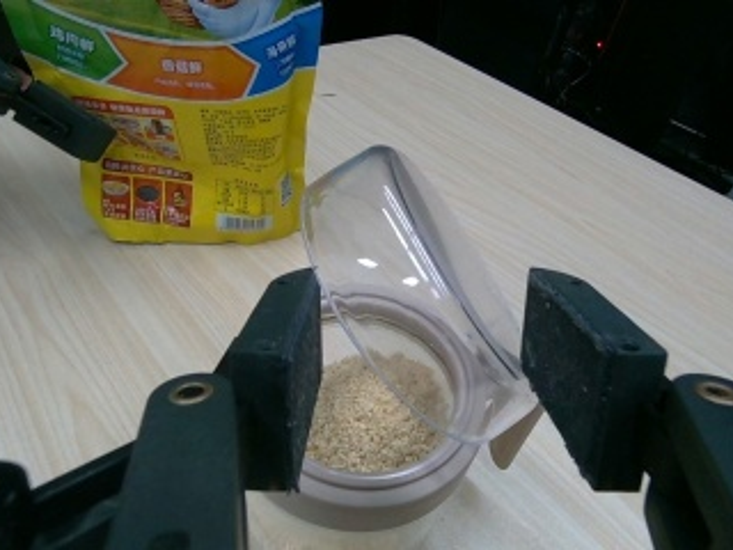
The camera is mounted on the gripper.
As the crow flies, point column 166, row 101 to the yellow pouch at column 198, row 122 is 2 cm.
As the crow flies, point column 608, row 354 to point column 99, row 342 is 26 cm.
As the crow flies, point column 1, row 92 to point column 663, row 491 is 32 cm.
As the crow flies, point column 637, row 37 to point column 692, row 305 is 182 cm.
